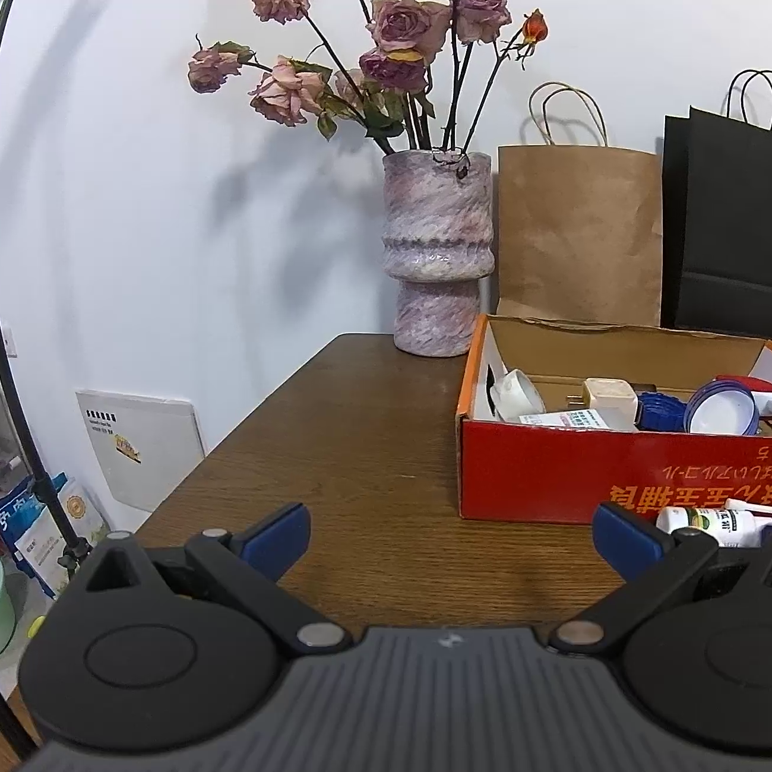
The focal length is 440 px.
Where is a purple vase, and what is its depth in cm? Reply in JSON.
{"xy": [440, 228], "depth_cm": 44.5}
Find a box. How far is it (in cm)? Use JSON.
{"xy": [519, 472], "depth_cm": 24.1}
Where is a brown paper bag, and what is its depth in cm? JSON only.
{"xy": [578, 212], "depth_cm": 47.6}
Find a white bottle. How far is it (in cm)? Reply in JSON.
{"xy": [733, 526], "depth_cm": 20.9}
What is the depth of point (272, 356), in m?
0.684
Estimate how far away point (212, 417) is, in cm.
75.7
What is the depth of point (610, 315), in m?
0.498
